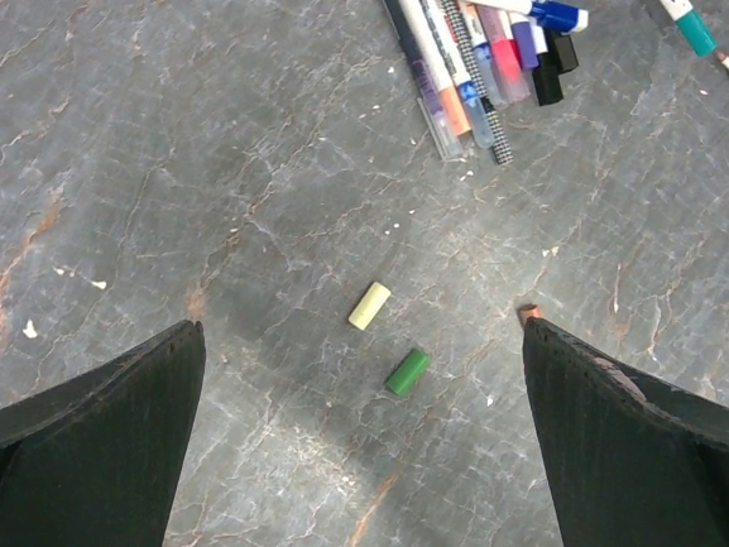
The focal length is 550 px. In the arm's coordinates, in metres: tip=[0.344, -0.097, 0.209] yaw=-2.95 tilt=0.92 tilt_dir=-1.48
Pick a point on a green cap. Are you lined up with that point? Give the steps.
Green cap: pixel (402, 379)
Where the gripper would land, going straight down: (326, 301)
Gap right in the picture ≈ 0.048 m
Gap up in the picture ≈ -0.049 m
Picture right, in the arm's axes = (cos(yaw), sin(yaw)) = (cos(-2.95), sin(-2.95)) = (-0.982, -0.190)
Picture up, in the arm's axes = (-sin(yaw), cos(yaw)) = (0.190, -0.982)
Move = gap right * picture right + gap up * picture up = 0.048 * (-0.982, -0.190) + (-0.049) * (0.190, -0.982) = (-0.056, 0.039) m
New position = tip + move = (0.344, -0.097) + (-0.056, 0.039) = (0.288, -0.058) m
Distance to move = sqrt((-0.056)^2 + 0.039^2) = 0.068 m
Lined up (within 0.02 m)? 0.068 >= 0.02, so no
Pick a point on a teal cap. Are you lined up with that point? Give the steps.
Teal cap: pixel (692, 27)
Where the gripper would land, going straight down: (326, 301)
Gap right in the picture ≈ 0.247 m
Gap up in the picture ≈ 0.181 m
Picture right, in the arm's axes = (cos(yaw), sin(yaw)) = (cos(-2.95), sin(-2.95)) = (-0.982, -0.190)
Picture up, in the arm's axes = (-sin(yaw), cos(yaw)) = (0.190, -0.982)
Move = gap right * picture right + gap up * picture up = 0.247 * (-0.982, -0.190) + 0.181 * (0.190, -0.982) = (-0.208, -0.225) m
New position = tip + move = (0.344, -0.097) + (-0.208, -0.225) = (0.136, -0.322) m
Distance to move = sqrt((-0.208)^2 + (-0.225)^2) = 0.306 m
Lined up (within 0.02 m)? 0.306 >= 0.02, so no
